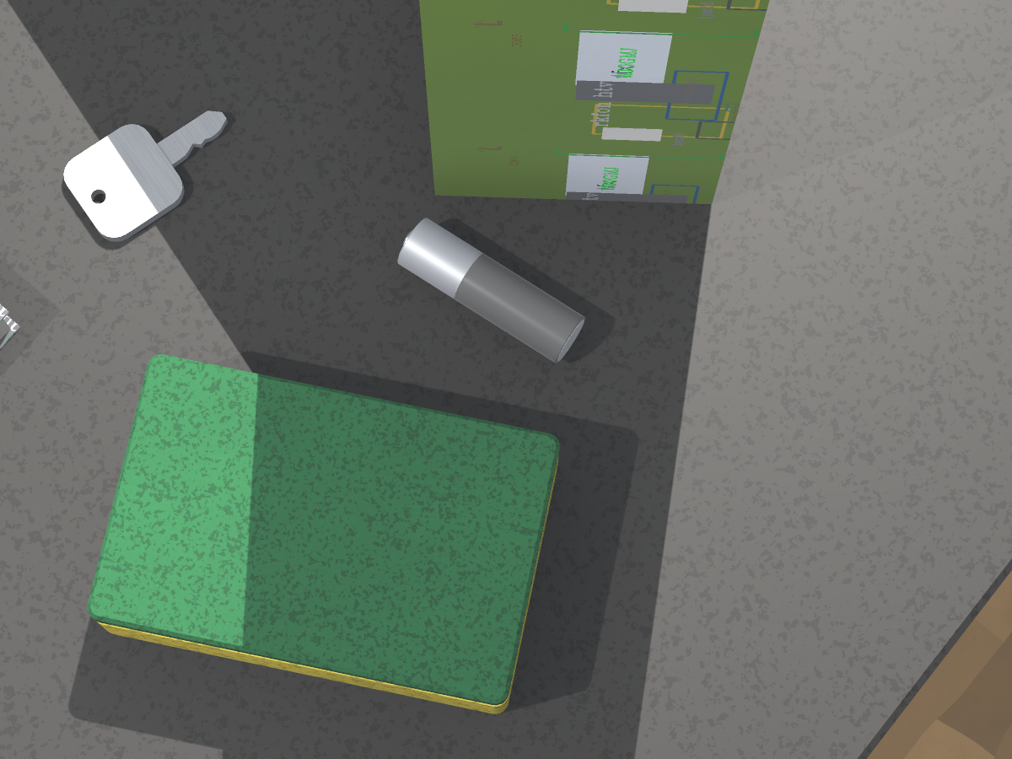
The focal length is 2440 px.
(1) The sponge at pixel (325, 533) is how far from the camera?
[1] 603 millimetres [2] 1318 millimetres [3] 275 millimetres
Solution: [1] 603 millimetres
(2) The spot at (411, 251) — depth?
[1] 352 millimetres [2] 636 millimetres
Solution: [2] 636 millimetres
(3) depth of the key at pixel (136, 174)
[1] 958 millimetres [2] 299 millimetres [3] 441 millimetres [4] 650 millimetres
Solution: [4] 650 millimetres
